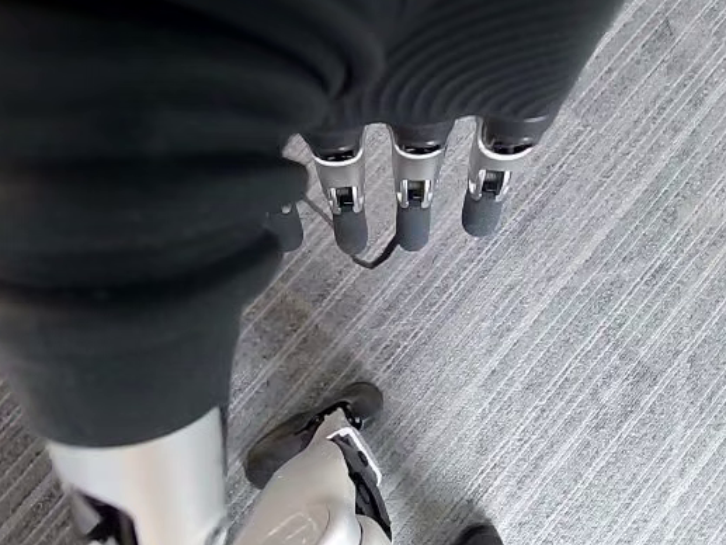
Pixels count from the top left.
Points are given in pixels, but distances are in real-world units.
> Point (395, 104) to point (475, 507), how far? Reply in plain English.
Straight line: 612 mm.
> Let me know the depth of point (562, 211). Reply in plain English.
Maybe 600 mm.
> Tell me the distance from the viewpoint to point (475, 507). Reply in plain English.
566 mm from the camera.
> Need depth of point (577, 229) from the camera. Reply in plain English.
599 mm, roughly.
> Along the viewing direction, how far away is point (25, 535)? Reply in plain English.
About 514 mm from the camera.
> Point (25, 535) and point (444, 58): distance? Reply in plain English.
Around 702 mm, point to point.
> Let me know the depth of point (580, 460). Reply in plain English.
580 mm or so.
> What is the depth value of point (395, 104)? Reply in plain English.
It's 75 mm away.
